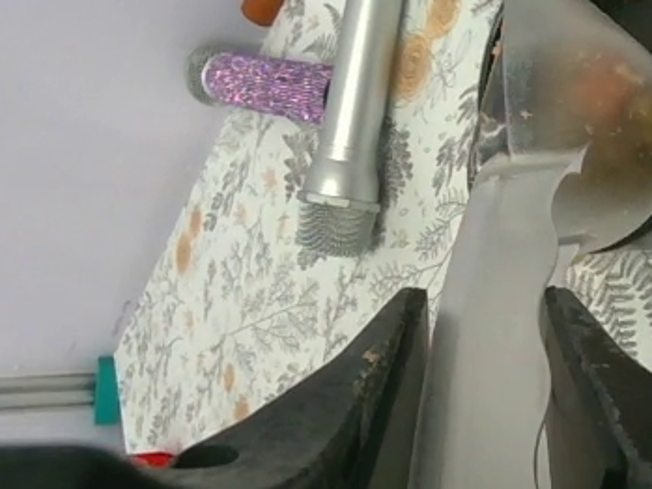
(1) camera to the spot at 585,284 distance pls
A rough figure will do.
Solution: About 34 cm.
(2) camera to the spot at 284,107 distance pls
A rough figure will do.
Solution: About 55 cm.
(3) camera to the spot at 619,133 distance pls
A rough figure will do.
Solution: About 17 cm.
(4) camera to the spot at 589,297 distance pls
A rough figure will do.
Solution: About 34 cm.
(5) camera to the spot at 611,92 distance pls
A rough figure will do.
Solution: About 17 cm.
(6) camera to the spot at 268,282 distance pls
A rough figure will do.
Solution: About 63 cm.
